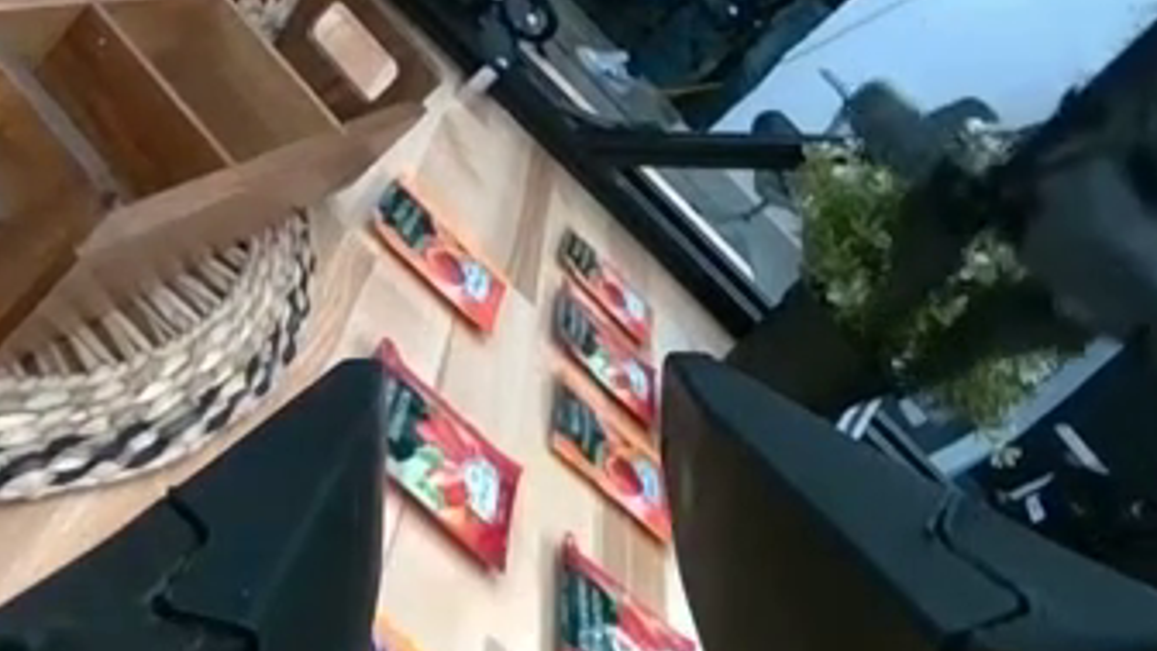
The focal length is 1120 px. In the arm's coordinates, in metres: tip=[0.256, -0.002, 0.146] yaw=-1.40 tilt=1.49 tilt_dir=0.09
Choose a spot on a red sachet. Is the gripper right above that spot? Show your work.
Red sachet: at (449, 470)
Going straight down, the gripper lands: below the image
Error right in the image ≈ 0.131 m
Error up in the image ≈ 0.223 m
Image right, in the arm's axes = (cos(yaw), sin(yaw)) = (cos(-1.40), sin(-1.40)) = (0.170, -0.985)
Image up, in the arm's axes = (-sin(yaw), cos(yaw)) = (0.985, 0.170)
Move = error right * image right + error up * image up = 0.131 * (0.170, -0.985) + 0.223 * (0.985, 0.170) = (0.242, -0.091) m
Goal = tip + move = (0.256, -0.002) + (0.242, -0.091) = (0.498, -0.093) m
Length of the move = sqrt(0.242^2 + (-0.091)^2) = 0.259 m
Lined up (within 0.02 m)? 0.259 >= 0.02, so no
